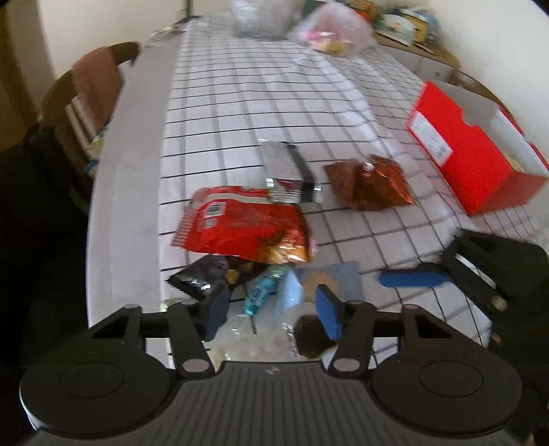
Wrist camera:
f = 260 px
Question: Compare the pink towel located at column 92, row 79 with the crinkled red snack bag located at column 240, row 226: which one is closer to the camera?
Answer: the crinkled red snack bag

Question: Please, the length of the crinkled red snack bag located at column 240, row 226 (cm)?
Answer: 10.4 centimeters

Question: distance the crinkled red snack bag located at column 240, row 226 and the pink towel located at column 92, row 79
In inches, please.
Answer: 27.9 inches

